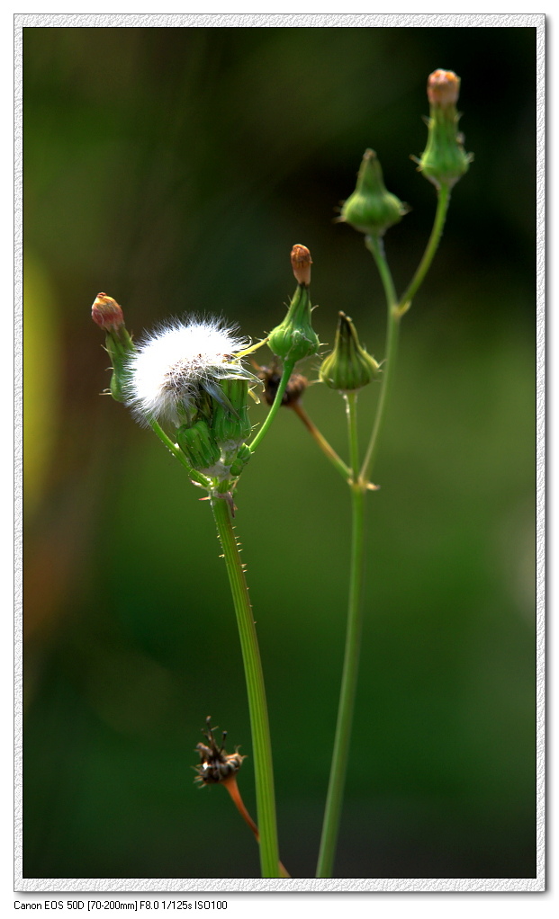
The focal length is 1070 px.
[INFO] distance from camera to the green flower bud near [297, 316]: 23 cm
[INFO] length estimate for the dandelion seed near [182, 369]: 3 cm
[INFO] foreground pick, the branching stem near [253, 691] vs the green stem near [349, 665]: the branching stem
